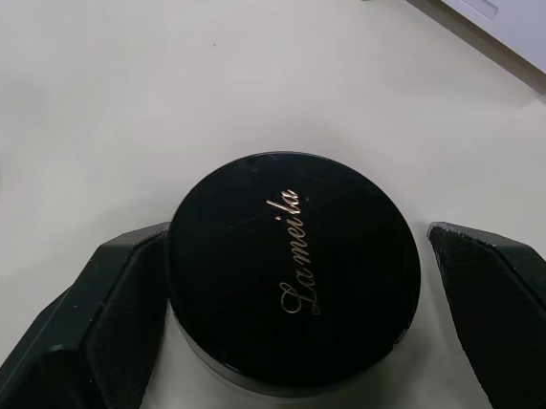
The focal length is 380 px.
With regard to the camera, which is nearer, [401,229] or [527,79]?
[401,229]

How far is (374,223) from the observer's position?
0.079 metres

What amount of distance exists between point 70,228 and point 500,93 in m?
0.164

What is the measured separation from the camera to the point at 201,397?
8.5cm

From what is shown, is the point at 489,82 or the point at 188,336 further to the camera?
the point at 489,82

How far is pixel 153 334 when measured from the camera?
0.082 meters

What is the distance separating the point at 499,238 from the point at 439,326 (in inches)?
1.15

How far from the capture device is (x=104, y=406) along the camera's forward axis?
0.199 feet

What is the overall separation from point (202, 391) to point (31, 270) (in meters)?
0.054

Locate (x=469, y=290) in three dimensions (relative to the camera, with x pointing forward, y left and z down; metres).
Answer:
(0.081, -0.042, 0.019)

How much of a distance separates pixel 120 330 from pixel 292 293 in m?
0.031

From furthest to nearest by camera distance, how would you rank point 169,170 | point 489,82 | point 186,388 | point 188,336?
point 489,82
point 169,170
point 186,388
point 188,336

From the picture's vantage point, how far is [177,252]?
0.071 m

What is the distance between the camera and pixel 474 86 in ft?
0.497

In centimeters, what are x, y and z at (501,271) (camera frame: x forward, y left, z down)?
(6.9, -4.3, 1.3)

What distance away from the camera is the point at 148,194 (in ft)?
0.367

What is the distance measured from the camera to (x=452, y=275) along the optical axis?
0.088 meters

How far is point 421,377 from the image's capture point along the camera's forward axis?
0.088 metres

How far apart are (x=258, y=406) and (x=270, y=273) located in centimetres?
3.6

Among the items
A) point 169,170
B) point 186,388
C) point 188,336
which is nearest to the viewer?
point 188,336

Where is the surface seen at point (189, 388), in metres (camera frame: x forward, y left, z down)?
(0.086, 0.019, 0.042)

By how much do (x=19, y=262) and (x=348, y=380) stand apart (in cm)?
8.8
